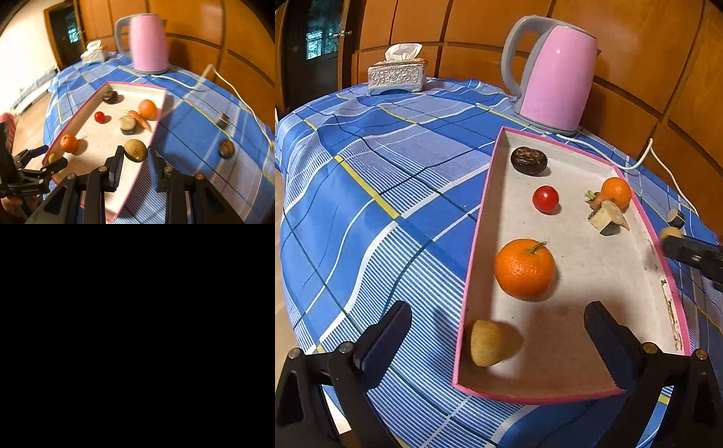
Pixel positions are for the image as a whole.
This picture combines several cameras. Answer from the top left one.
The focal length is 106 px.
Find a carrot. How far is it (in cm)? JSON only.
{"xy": [141, 119], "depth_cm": 20.6}
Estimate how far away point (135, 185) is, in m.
0.143
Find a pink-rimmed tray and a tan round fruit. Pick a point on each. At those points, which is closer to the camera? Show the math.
Pink-rimmed tray: at (158, 118), depth ~ 18.6 cm
Tan round fruit: at (135, 150), depth ~ 10.8 cm
Compare the depths: 10.8 < 18.6
Answer: tan round fruit
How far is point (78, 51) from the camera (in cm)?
265.9
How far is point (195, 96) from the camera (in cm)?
26.4
